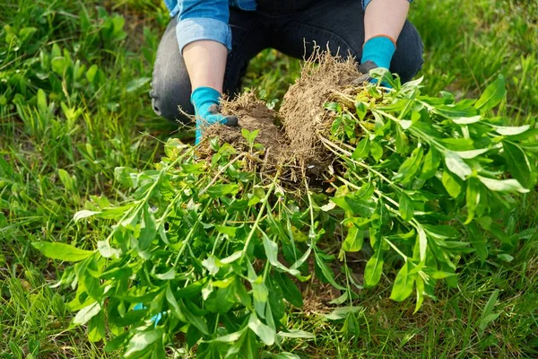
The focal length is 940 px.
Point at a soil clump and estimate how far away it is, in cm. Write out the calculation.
Pixel: (294, 119)
Endpoints: (203, 157), (359, 73)
Span in pixels = sqrt((359 - 203)**2 + (157 - 73)**2) = 177 px
True span ~ 32.9 cm
Distance = focal length * true span / span in pixels = 940 * 32.9 / 177 = 174.7 cm
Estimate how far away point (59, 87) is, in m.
2.237
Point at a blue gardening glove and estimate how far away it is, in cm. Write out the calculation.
Pixel: (209, 110)
Endpoints: (201, 87), (213, 124)
Span in pixels = sqrt((213 - 201)**2 + (124 - 87)**2) = 39 px
True span ~ 7.5 cm
Distance = focal length * true span / span in pixels = 940 * 7.5 / 39 = 180.8 cm
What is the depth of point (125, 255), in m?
1.505
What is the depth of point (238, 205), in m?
1.606
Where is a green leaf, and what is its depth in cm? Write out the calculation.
Pixel: (61, 251)
Endpoints: (31, 244), (91, 255)
Span in pixels = sqrt((91 - 31)**2 + (255 - 244)**2) = 61 px
True span ~ 9.4 cm
Distance = focal length * true span / span in pixels = 940 * 9.4 / 61 = 144.9 cm
